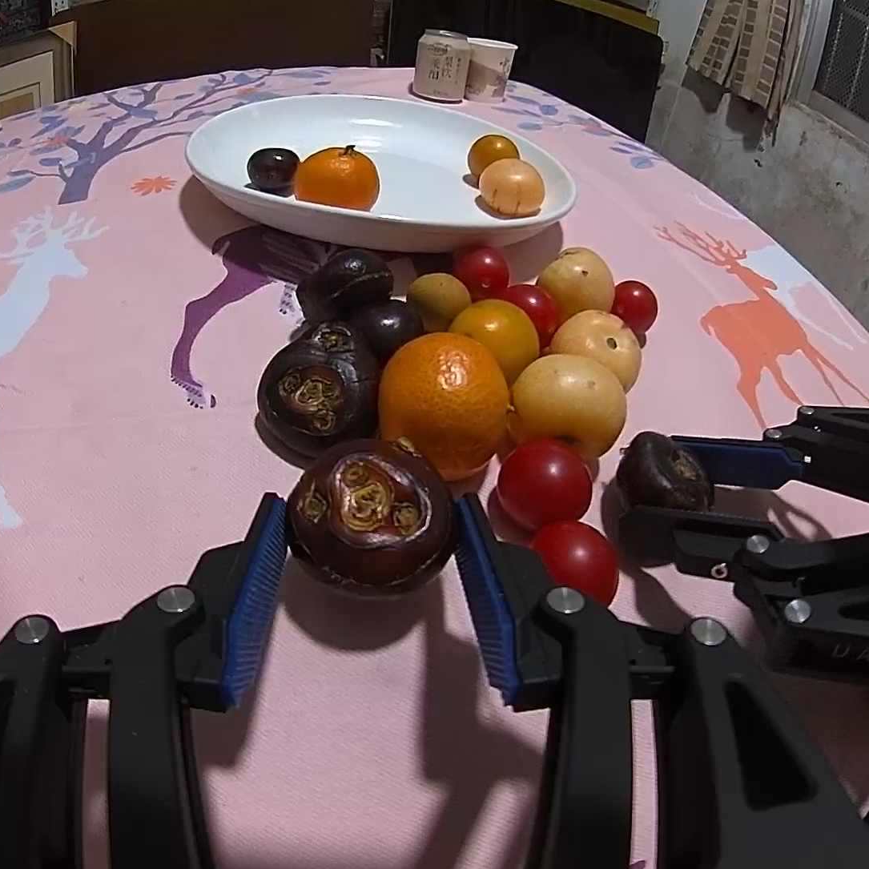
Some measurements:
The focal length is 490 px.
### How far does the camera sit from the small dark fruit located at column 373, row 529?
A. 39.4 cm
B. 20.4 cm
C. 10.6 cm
C

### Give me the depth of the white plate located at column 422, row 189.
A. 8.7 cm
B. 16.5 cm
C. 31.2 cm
C

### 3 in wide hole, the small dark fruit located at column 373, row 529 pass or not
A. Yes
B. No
A

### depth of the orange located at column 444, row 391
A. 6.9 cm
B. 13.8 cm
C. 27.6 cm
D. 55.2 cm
B

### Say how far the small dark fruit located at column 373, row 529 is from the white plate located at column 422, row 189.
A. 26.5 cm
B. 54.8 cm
A

